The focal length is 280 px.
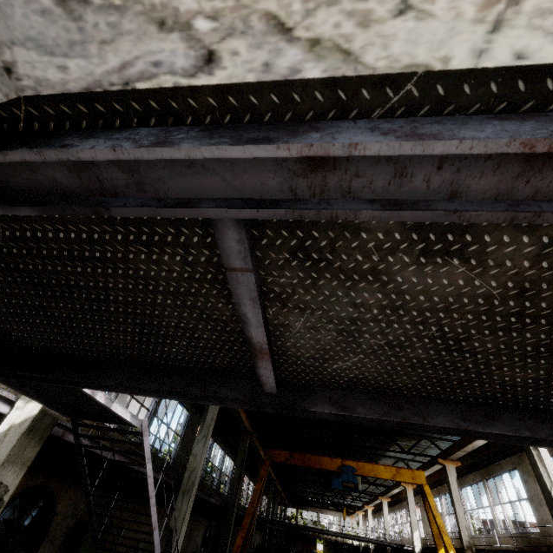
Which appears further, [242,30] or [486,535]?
[486,535]

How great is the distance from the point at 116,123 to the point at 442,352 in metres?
1.97

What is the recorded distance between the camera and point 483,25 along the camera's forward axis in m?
0.58

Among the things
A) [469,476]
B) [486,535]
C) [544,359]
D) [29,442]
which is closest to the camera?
[544,359]

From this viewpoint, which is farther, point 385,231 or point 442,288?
point 442,288

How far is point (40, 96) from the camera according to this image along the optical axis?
923mm

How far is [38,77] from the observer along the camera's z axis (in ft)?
2.55

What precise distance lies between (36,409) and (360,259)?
17.9 feet

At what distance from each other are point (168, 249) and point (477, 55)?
50.4 inches

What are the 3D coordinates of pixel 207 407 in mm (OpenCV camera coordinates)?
(-2957, 5638, 11949)

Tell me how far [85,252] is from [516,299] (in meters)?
2.13

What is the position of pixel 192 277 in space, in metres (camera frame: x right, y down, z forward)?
(-0.45, 0.00, 1.49)

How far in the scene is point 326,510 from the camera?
5450 centimetres

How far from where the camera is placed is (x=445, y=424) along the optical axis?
204 cm

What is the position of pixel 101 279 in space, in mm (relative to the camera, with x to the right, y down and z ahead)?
(-1033, 20, 1634)

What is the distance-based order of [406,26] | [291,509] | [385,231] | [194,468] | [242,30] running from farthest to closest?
[291,509] > [194,468] > [385,231] > [242,30] > [406,26]

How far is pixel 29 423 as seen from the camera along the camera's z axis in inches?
162

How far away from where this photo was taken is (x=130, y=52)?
2.30 feet

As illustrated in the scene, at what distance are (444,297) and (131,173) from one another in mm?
1433

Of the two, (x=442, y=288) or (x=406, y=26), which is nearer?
(x=406, y=26)

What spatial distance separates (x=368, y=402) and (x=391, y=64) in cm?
219

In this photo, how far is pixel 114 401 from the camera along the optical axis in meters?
3.69

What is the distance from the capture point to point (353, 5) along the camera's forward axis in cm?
59
